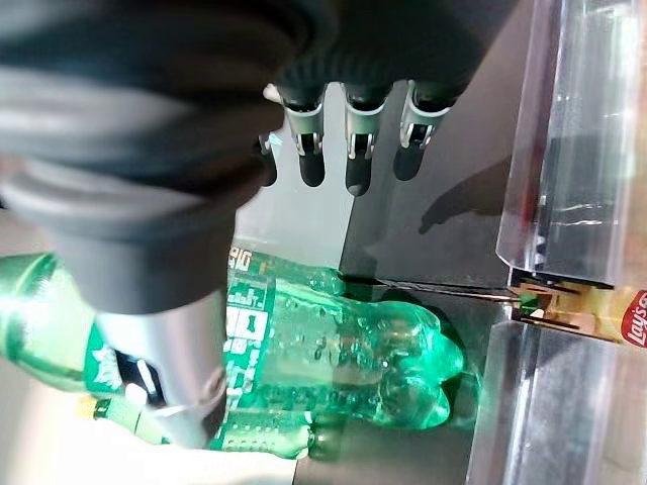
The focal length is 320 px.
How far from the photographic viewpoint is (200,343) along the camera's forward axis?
67 mm

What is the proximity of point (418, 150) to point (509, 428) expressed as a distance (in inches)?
4.84

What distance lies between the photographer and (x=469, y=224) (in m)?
0.162

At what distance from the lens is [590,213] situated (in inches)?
4.98

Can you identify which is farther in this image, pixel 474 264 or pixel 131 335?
pixel 474 264

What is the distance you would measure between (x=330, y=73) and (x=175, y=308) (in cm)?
6.5

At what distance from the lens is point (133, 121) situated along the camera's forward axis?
4.1 cm

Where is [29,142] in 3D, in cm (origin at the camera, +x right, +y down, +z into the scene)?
(-3.7, -1.5, 4.2)

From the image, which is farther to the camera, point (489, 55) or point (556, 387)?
point (489, 55)

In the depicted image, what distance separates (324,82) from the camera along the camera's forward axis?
0.269 ft

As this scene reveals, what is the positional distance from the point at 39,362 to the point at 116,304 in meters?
0.075

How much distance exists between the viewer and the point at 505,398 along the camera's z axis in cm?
13.2

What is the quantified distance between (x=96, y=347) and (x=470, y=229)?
0.166 meters

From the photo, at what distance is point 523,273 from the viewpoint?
131mm

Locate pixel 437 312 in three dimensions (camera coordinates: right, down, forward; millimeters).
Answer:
(71, 30, 175)

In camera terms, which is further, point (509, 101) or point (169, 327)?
point (509, 101)

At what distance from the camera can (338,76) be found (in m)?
0.079
